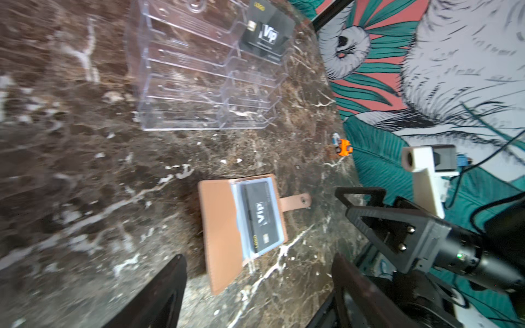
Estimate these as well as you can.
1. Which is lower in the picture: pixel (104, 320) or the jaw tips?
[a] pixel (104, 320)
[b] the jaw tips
[a] pixel (104, 320)
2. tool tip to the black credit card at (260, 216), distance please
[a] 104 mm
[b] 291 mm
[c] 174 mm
[c] 174 mm
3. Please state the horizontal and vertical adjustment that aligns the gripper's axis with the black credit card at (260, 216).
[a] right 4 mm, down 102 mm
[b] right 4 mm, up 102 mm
[a] right 4 mm, down 102 mm
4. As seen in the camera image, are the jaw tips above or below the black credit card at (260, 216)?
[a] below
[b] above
[a] below
